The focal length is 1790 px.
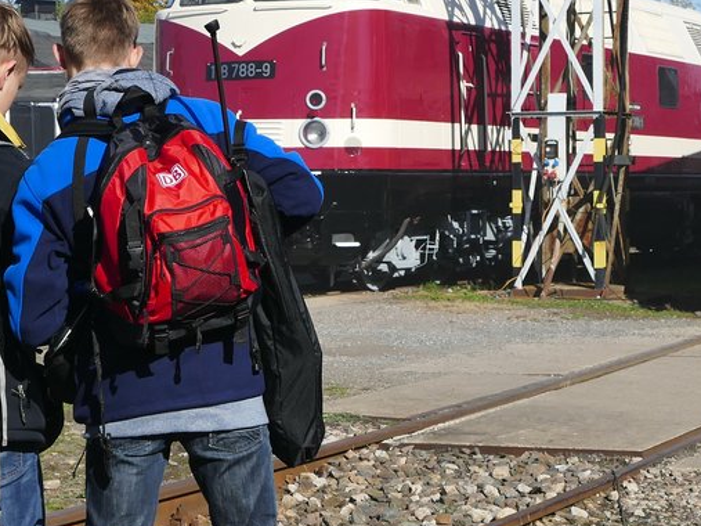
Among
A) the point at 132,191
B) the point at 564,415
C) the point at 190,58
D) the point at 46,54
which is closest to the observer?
the point at 132,191

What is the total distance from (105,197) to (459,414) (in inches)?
297

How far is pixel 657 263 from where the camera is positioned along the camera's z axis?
29.7m

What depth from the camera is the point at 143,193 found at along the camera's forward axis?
3.97 metres

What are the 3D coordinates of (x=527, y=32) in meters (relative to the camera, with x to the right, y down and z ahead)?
(2.18, -2.84, 22.30)

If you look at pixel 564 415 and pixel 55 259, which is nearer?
pixel 55 259

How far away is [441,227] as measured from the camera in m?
22.6

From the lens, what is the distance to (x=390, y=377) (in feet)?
45.2

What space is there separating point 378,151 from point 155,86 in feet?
51.2

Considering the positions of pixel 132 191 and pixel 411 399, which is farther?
pixel 411 399

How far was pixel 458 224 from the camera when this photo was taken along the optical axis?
2292 centimetres

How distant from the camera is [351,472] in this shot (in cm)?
937

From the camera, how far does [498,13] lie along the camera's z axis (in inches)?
916

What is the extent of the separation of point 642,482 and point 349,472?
1505 mm

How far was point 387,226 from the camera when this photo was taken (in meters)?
20.7

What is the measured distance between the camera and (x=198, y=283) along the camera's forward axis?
13.0 ft

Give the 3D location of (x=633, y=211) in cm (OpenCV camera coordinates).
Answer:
(401, -73, 2565)

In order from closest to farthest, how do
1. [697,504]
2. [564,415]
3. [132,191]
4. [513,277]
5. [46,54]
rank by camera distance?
[132,191]
[697,504]
[564,415]
[513,277]
[46,54]

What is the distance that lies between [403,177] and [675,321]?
11.4 feet

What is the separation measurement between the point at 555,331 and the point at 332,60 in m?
4.01

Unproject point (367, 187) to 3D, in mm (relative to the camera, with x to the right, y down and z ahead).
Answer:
(182, -837, 19974)

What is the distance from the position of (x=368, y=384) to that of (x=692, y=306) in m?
8.86
